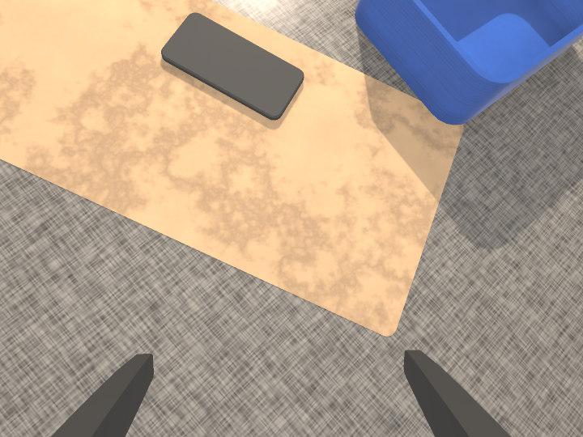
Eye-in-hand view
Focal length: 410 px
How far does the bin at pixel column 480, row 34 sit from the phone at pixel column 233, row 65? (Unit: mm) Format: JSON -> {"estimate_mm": 331}
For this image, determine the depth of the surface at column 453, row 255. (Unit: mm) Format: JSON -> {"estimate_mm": 453}
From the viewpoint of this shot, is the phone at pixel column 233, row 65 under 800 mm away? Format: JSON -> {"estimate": true}
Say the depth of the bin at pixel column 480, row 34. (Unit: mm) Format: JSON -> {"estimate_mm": 538}
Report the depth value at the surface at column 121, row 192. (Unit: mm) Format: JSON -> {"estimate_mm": 416}
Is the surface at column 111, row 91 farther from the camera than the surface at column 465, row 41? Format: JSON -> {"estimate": false}
